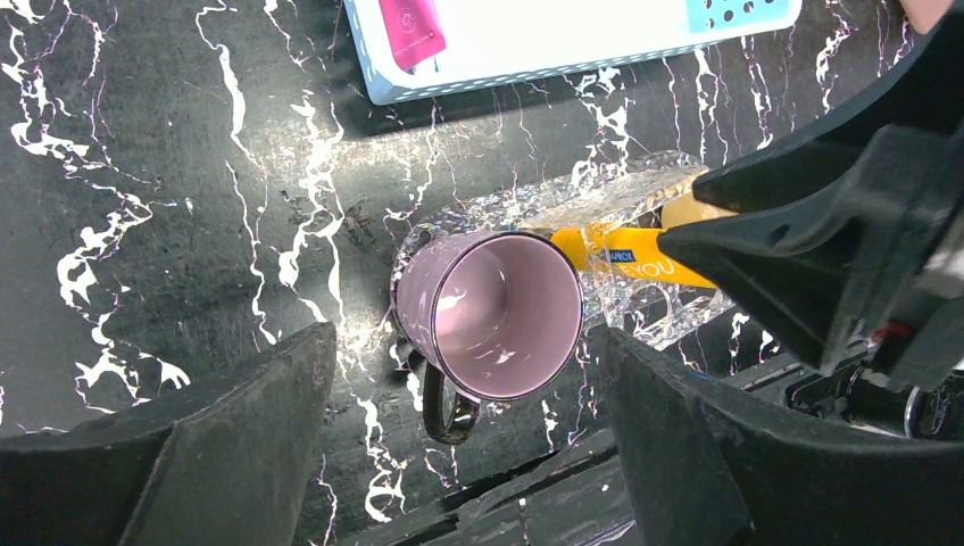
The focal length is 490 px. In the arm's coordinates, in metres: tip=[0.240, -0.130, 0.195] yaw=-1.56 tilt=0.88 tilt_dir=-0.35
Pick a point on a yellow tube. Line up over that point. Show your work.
Yellow tube: at (624, 249)
Going straight down, the gripper lands at: (357, 285)
Gap right in the image ≈ 0.130 m
Gap up in the image ≈ 0.025 m
Image right, in the arm's axes = (cos(yaw), sin(yaw)) = (cos(-1.56), sin(-1.56)) = (0.011, -1.000)
Image up, in the arm's axes = (-sin(yaw), cos(yaw)) = (1.000, 0.011)
Move = gap right × image right + gap up × image up = 0.130 × (0.011, -1.000) + 0.025 × (1.000, 0.011) = (0.026, -0.130) m
New position = tip + move = (0.240, -0.130) + (0.026, -0.130) = (0.266, -0.260) m
Length of the move = √(0.026² + (-0.130)²) = 0.133 m
Lined up already (within 0.02 m)? 0.133 ≥ 0.02, so no
